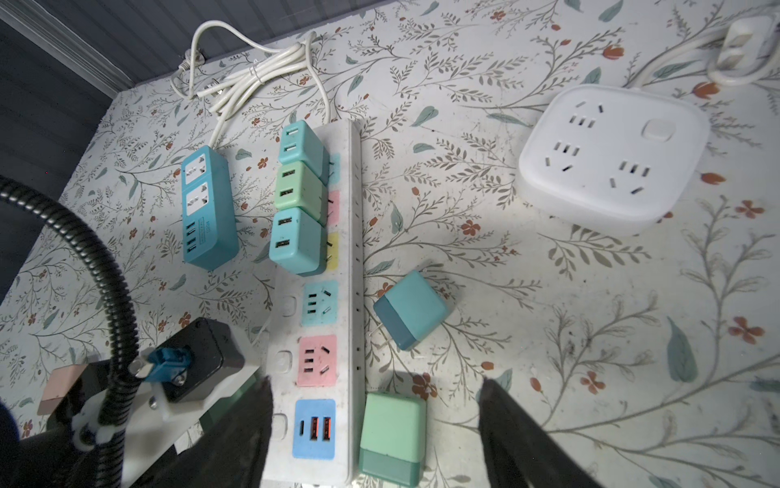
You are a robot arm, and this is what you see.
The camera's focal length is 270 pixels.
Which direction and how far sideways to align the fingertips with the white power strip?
Left: 1.5 centimeters.
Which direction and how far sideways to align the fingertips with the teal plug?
Right: 2.9 centimeters.
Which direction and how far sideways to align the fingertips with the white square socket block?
Right: 16.8 centimeters.
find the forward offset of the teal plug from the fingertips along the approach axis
9.9 centimeters.
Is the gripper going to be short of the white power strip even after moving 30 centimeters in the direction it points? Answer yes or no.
No.
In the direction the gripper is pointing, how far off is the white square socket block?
13.1 centimeters.
